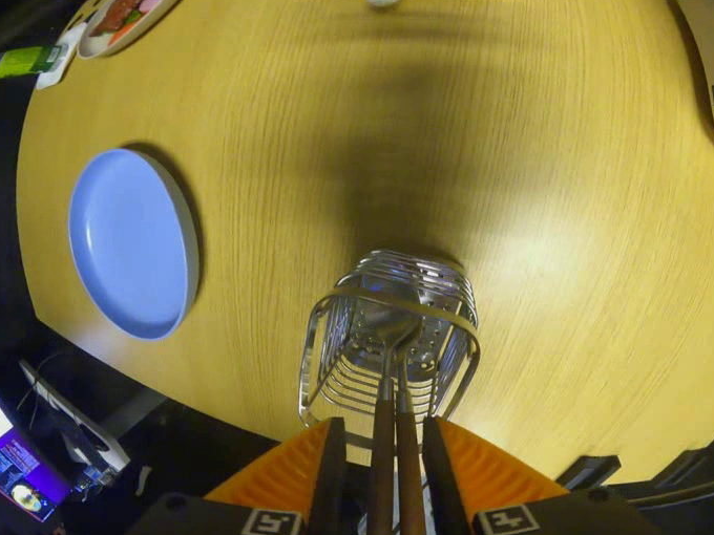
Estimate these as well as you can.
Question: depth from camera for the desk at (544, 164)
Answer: 7.2 in

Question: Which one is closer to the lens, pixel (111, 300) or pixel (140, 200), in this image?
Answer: pixel (140, 200)

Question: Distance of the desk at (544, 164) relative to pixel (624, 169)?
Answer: 2.3 in

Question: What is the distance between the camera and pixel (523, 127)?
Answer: 7.1 in

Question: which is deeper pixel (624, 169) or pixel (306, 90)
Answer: pixel (306, 90)

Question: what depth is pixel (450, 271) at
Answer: 8.3 in

